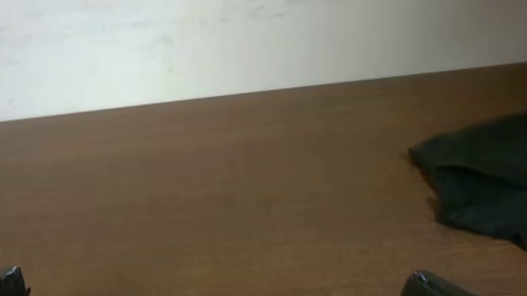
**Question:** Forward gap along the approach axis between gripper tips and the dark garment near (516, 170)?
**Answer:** The approach-axis offset between the TCP and the dark garment near (516, 170) is 10.1 inches.

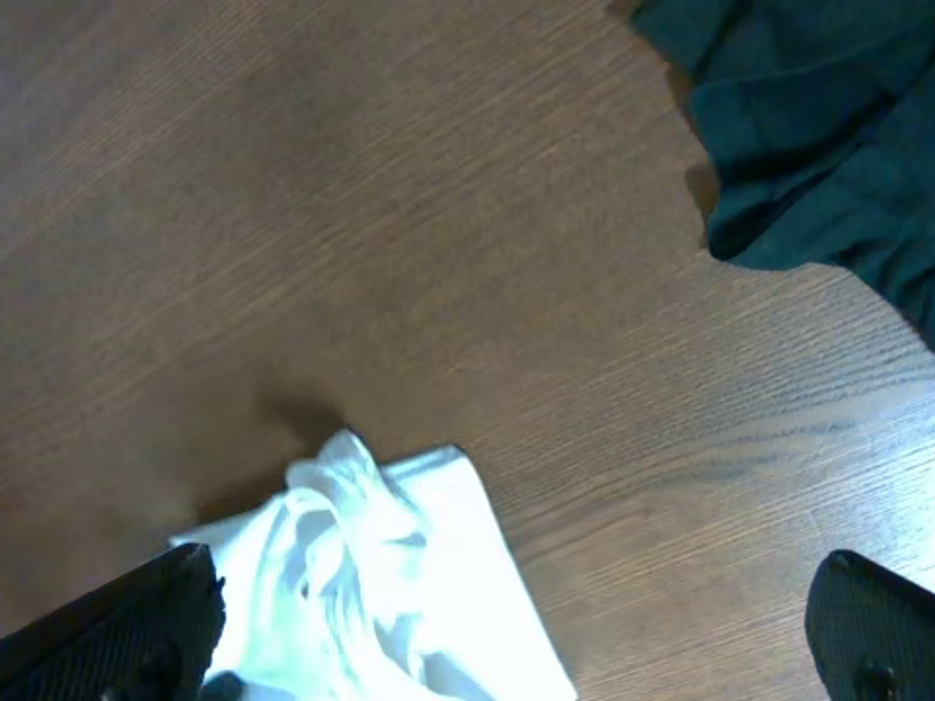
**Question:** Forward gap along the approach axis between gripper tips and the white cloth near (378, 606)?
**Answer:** The approach-axis offset between the TCP and the white cloth near (378, 606) is 6.7 inches.

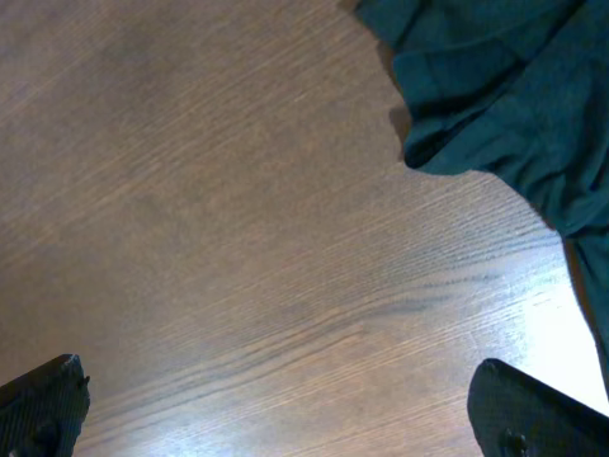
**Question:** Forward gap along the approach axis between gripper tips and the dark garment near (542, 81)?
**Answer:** The approach-axis offset between the TCP and the dark garment near (542, 81) is 7.2 inches.

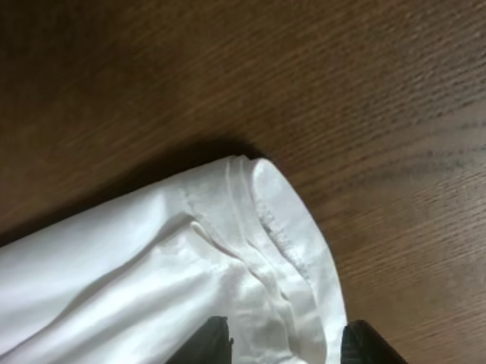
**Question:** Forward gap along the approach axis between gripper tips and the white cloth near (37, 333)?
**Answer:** The approach-axis offset between the TCP and the white cloth near (37, 333) is 3.0 inches.

